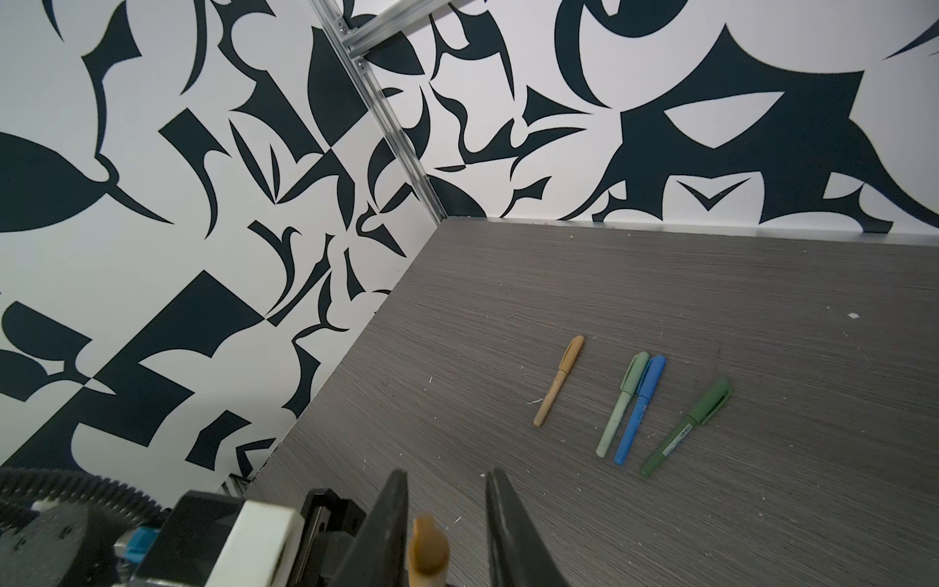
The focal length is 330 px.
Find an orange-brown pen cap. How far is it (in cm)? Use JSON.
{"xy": [575, 345], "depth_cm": 47.6}
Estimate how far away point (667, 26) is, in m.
0.39
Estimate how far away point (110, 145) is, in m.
0.47
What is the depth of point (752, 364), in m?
0.37
